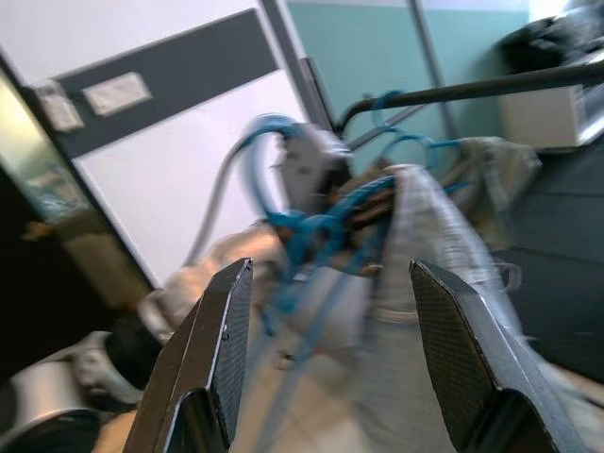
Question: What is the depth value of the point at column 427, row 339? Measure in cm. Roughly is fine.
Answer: Maybe 10 cm.

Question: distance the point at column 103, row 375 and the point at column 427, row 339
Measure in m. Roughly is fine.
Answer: That's roughly 0.27 m.

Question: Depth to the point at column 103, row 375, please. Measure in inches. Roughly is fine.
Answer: Approximately 11 in.

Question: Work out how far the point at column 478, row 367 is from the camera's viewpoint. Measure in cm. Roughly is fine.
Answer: I'd say 7 cm.

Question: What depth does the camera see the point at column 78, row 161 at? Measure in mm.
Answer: Somewhere near 1001 mm.

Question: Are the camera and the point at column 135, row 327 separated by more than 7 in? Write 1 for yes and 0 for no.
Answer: 1

